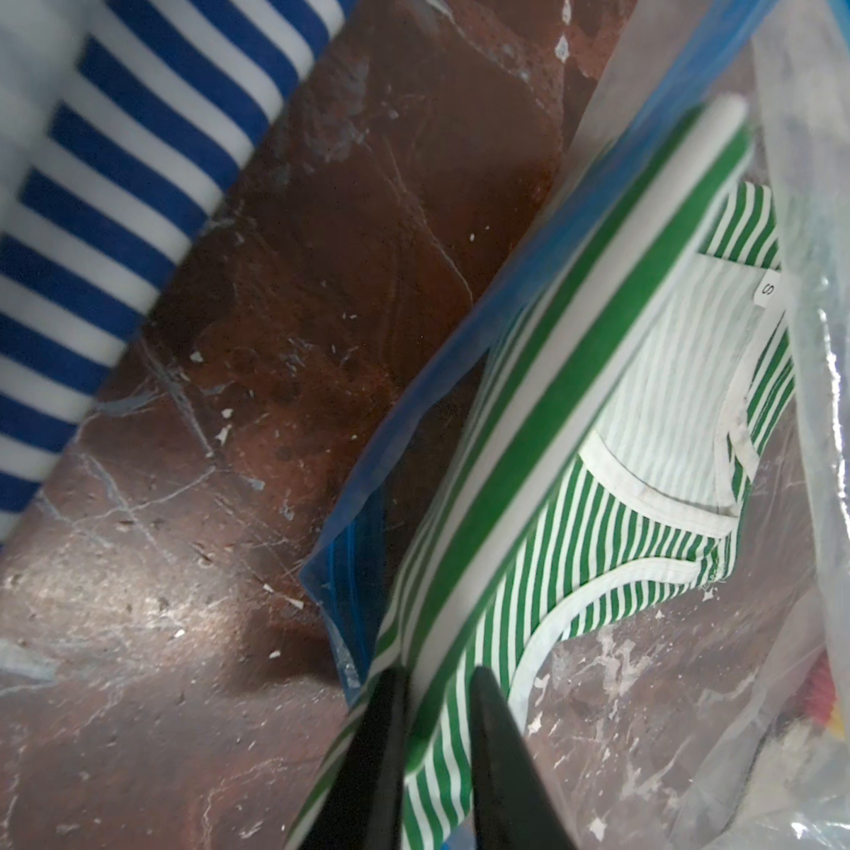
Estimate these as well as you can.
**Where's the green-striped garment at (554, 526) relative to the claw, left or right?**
right

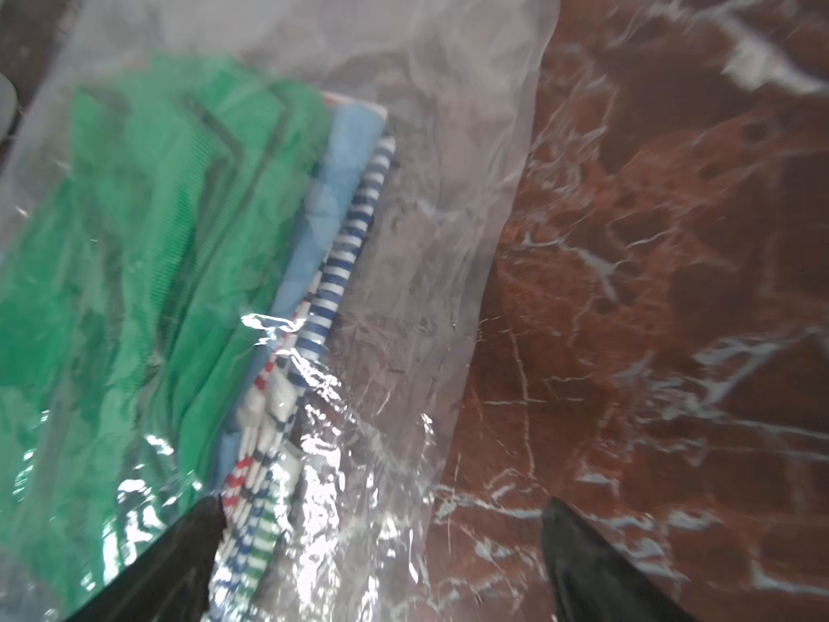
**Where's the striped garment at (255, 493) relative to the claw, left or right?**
left

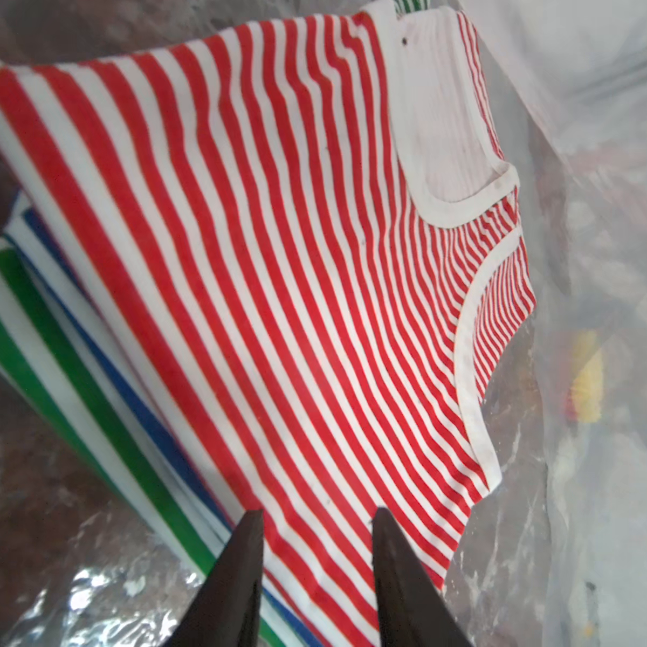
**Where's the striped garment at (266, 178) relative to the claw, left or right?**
left

